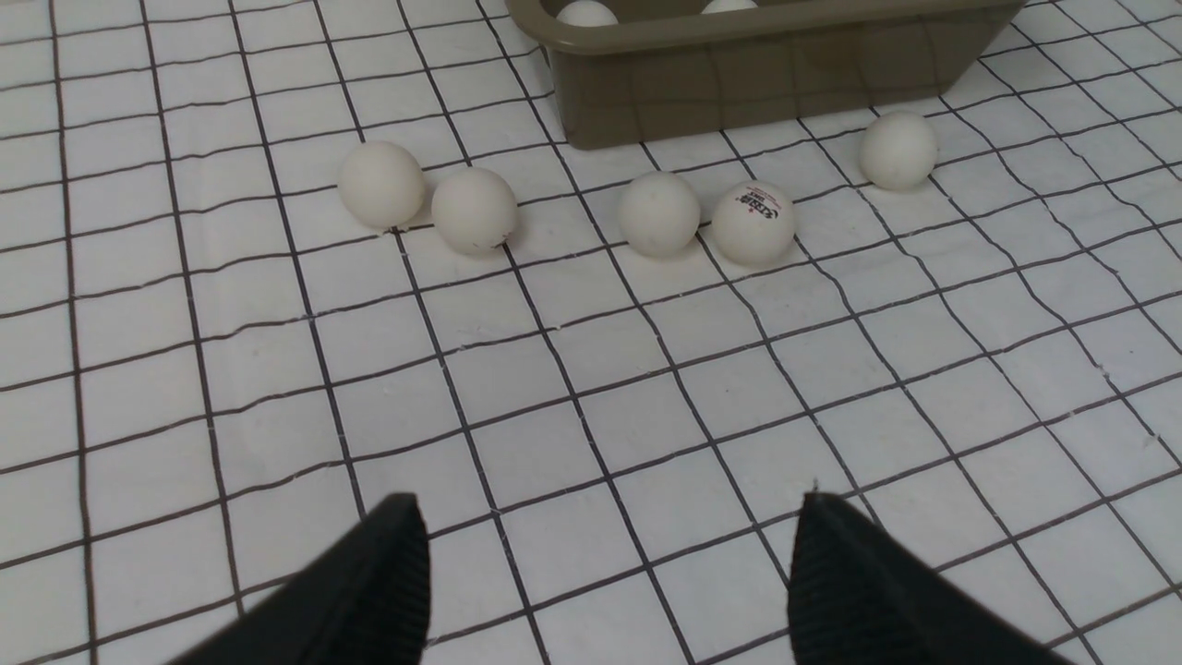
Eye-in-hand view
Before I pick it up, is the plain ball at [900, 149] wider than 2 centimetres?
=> yes
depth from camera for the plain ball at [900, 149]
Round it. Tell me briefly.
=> From the viewpoint of this photo, the plain ball at [900, 149] is 44 centimetres away.
